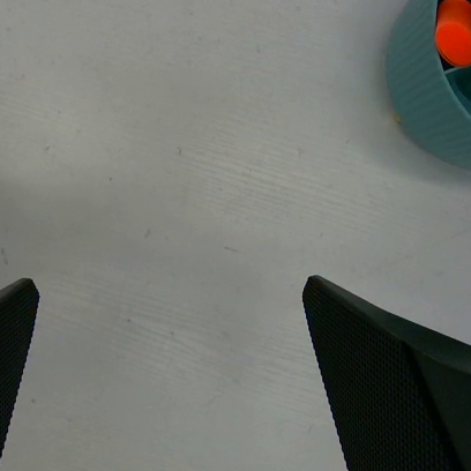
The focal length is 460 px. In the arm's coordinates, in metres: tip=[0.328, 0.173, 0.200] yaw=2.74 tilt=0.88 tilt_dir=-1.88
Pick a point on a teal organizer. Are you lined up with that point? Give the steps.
Teal organizer: pixel (466, 114)
Going straight down, the gripper lands at: (201, 245)
Error right in the image: about 0.142 m
Error up in the image: about 0.073 m
Image right, in the arm's axes = (cos(yaw), sin(yaw)) = (cos(2.74), sin(2.74)) = (-0.920, 0.391)
Image up, in the arm's axes = (-sin(yaw), cos(yaw)) = (-0.391, -0.920)
Move = error right * image right + error up * image up = 0.142 * (-0.920, 0.391) + 0.073 * (-0.391, -0.920) = (-0.159, -0.012) m
Target = tip + move = (0.328, 0.173) + (-0.159, -0.012) = (0.169, 0.161) m
Length of the move = sqrt((-0.159)^2 + (-0.012)^2) = 0.159 m
Lined up (within 0.02 m)? 0.159 >= 0.02, so no
